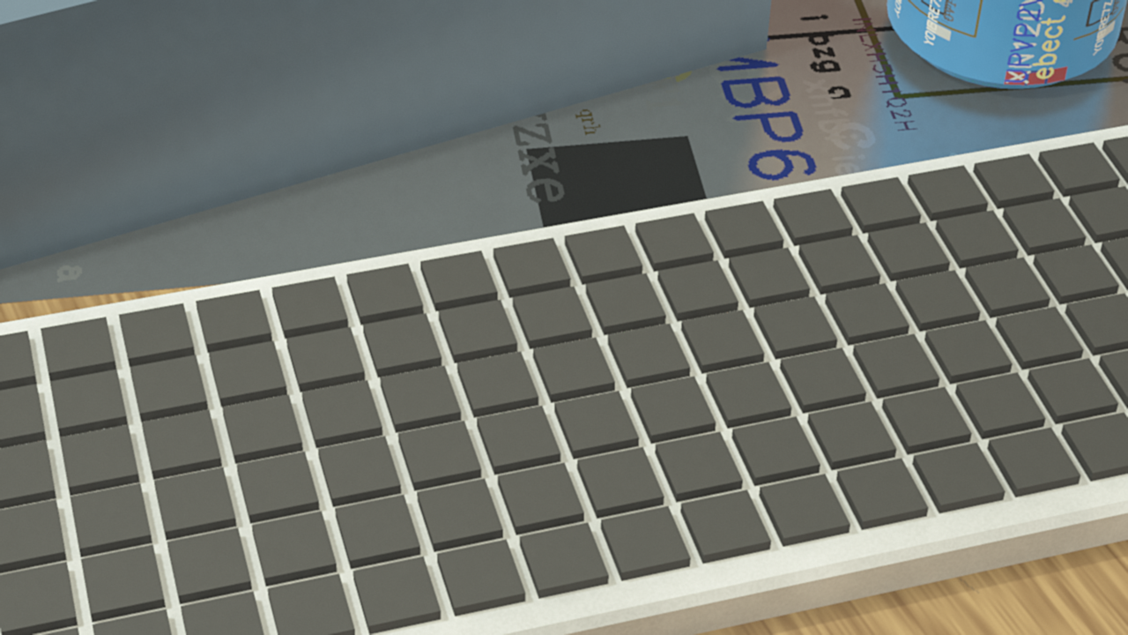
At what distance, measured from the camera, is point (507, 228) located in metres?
0.60

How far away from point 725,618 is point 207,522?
11.8 centimetres

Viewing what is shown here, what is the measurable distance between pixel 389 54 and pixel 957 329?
0.17 m

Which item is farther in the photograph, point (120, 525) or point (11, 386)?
point (11, 386)

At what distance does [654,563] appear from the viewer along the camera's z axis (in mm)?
499

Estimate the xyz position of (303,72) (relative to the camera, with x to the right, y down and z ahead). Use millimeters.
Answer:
(-68, -64, 593)

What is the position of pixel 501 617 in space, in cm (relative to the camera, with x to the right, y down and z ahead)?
(-1.4, 6.5, 49.1)

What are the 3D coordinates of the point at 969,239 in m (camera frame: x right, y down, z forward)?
(0.104, -0.020, 0.580)

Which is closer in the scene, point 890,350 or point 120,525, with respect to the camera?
point 120,525

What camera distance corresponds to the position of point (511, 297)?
0.56 meters

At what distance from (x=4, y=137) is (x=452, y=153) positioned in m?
0.13

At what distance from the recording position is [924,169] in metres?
0.60

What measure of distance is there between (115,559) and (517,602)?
0.09 meters

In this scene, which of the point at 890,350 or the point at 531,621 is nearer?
the point at 531,621

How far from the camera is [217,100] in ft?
1.92

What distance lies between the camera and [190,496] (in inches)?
20.09

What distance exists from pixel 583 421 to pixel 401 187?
116mm

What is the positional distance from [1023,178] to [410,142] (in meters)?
0.17

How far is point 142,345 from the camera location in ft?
1.79

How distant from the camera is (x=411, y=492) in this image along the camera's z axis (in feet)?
1.70

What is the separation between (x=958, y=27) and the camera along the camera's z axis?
2.096 ft
